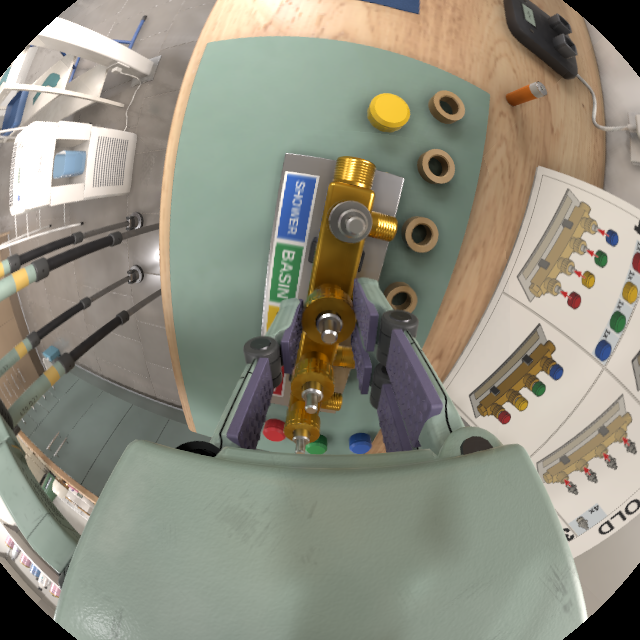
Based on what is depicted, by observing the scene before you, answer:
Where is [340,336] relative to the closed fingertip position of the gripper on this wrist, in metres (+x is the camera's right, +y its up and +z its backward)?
(0.007, -0.006, -0.008)

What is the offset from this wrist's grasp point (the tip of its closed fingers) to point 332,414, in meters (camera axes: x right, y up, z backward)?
(0.011, -0.110, -0.145)

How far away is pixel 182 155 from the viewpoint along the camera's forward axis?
0.491ft

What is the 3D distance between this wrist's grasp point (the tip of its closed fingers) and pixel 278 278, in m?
0.09

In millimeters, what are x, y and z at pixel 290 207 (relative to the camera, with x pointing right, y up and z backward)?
(-22, 85, -169)

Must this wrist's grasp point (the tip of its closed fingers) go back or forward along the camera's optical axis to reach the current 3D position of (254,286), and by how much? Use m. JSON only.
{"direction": "forward", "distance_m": 0.074}

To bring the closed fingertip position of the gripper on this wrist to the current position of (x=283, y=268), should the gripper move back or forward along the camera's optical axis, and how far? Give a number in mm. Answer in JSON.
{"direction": "forward", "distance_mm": 61}

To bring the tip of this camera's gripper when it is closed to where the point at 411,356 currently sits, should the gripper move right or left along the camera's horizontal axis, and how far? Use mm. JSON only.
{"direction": "right", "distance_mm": 23}

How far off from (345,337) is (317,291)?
3.1 cm

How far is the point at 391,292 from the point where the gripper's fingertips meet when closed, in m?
0.09

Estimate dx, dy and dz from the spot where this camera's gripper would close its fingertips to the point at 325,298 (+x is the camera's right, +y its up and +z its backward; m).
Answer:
(-0.001, 0.015, 0.002)

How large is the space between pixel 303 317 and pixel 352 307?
2.8cm

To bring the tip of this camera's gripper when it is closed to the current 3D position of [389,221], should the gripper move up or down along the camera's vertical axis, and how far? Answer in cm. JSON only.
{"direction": "up", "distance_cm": 6.8}

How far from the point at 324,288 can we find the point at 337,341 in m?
0.03

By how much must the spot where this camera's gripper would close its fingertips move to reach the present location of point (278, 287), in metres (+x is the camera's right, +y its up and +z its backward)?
(-0.039, 0.031, -0.069)

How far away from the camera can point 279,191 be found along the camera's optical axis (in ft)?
0.54

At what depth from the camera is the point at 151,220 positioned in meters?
0.87

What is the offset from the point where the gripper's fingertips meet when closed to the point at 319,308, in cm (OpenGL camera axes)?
(-0.5, 1.0, 0.0)

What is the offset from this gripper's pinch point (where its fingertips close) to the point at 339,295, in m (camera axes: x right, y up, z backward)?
(0.006, 0.017, -0.001)

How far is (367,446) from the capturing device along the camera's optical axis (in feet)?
0.92
